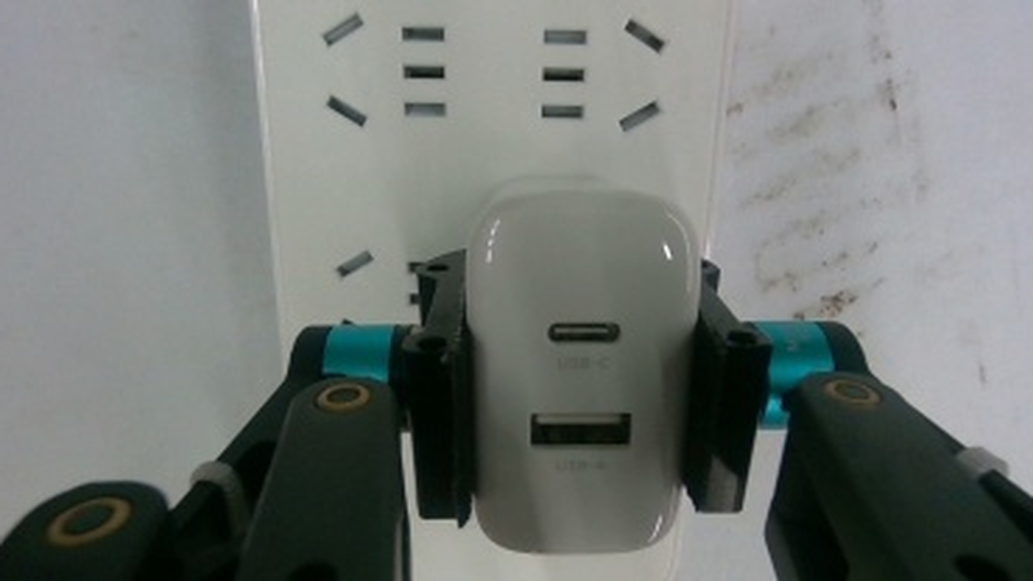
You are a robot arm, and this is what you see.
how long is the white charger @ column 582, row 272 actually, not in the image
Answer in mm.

About 55 millimetres

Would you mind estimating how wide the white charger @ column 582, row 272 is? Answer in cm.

About 3.0 centimetres

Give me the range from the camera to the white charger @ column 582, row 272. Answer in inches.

About 3.2 inches

